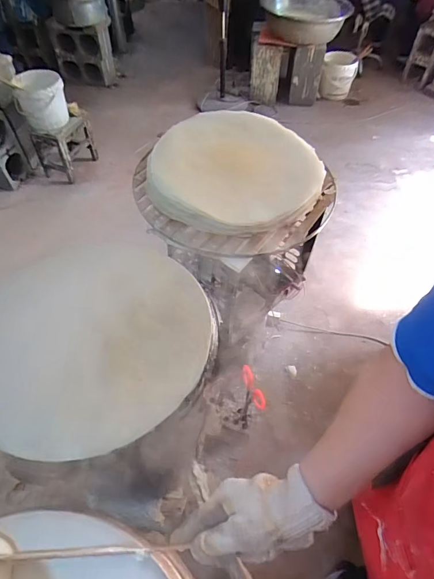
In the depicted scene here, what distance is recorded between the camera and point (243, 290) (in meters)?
1.19

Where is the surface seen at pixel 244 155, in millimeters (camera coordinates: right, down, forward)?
(65, -310, 889)

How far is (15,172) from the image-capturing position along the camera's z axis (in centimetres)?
228.8

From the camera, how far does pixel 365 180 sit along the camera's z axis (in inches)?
98.29

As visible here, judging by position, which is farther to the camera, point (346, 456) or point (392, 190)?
point (392, 190)

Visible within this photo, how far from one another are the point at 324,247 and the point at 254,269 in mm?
945

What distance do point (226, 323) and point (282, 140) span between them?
0.53 metres

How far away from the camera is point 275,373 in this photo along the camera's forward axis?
5.009 ft

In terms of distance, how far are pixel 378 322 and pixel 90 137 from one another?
76.99 inches

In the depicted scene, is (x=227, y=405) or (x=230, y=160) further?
(x=227, y=405)

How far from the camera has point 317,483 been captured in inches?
14.83

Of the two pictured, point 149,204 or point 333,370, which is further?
point 333,370

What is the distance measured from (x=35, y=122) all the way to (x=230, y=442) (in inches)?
73.73

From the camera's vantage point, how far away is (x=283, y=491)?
38.8 centimetres

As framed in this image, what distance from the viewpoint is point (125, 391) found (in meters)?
0.53

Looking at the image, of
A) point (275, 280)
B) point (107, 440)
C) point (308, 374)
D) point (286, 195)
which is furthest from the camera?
point (308, 374)

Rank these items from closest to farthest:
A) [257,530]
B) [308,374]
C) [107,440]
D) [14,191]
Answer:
1. [257,530]
2. [107,440]
3. [308,374]
4. [14,191]

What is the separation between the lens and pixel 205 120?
3.171ft

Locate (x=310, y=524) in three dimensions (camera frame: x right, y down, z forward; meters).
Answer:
(0.090, 0.227, 0.370)

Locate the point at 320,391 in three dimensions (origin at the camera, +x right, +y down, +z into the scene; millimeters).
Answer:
(406, 399, 1498)

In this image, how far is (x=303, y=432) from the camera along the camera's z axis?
4.528 ft

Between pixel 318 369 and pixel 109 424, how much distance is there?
3.944 ft

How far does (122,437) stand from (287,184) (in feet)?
2.10
